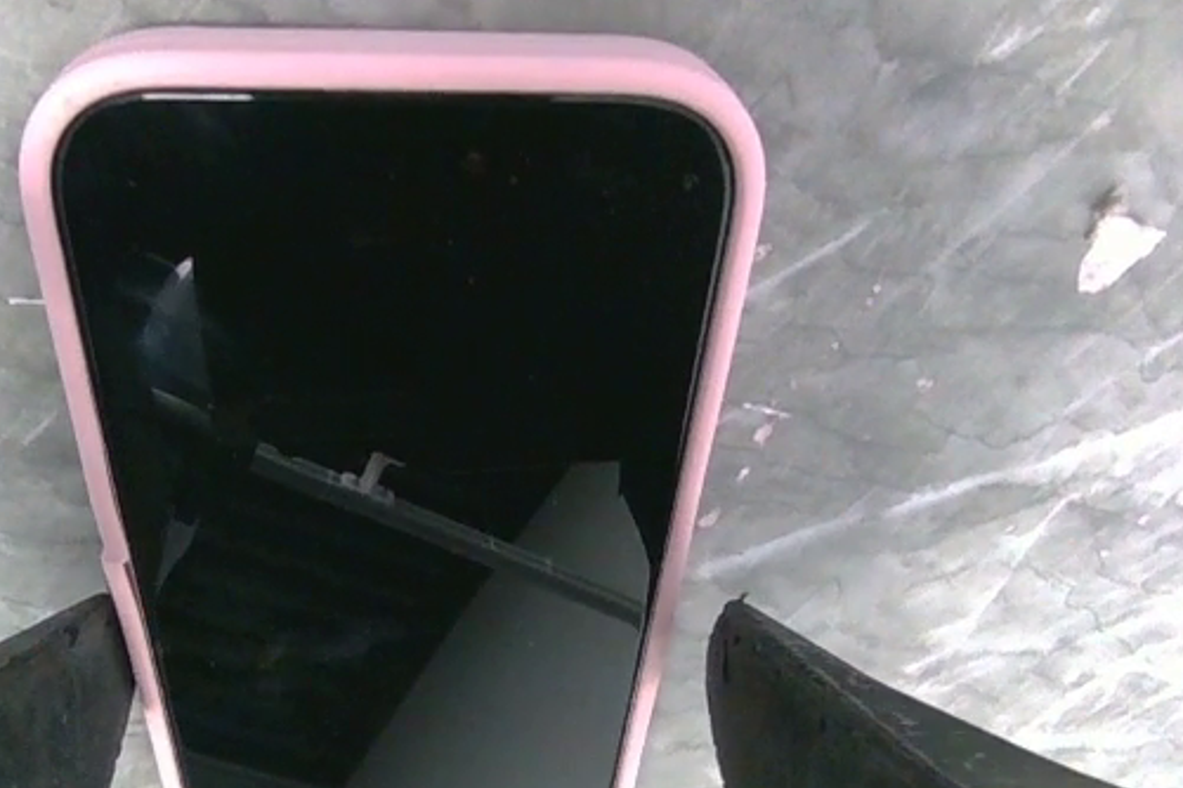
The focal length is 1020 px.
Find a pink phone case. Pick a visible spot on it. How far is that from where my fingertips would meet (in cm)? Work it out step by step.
Where the fingertips would meet: at (418, 614), depth ≈ 14.9 cm
Pink phone case: at (166, 57), depth ≈ 9.9 cm
Ahead = object depth − fingertip depth = 9.9 − 14.9 = -5.0 cm
Right of the fingertips ≈ -2.2 cm
Down from the fingertips ≈ -6.0 cm
Distance = √(ahead² + right² + down²) = √((-5.0)² + (-2.2)² + (-6.0)²) = 8.1 cm
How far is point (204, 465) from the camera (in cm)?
12.6
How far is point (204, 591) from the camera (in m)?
0.138
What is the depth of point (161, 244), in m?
0.108
